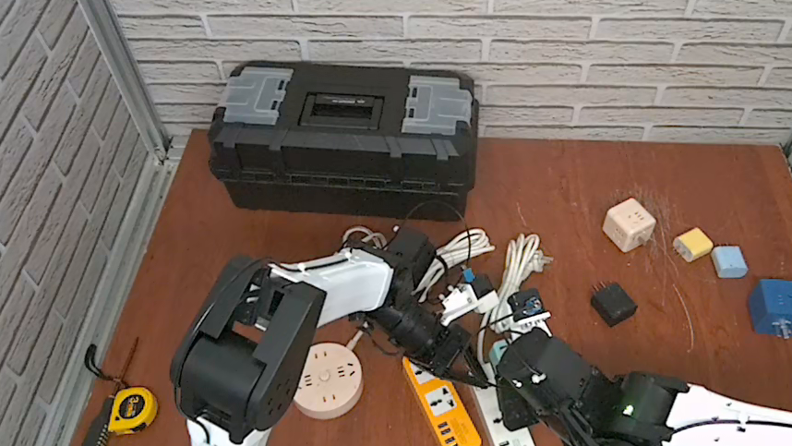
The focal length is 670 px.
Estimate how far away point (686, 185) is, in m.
1.185
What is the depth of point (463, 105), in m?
1.045
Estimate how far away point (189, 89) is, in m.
1.182
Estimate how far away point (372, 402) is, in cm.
92.4
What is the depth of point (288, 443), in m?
0.886
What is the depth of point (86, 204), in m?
1.032
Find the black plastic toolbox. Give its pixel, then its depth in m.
(336, 141), 1.000 m
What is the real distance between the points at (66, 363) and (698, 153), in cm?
110.8
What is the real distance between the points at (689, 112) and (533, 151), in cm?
29.4
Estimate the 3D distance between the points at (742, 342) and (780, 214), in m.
0.279
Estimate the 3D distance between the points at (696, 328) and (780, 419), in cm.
49.3
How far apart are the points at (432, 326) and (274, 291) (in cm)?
30.4
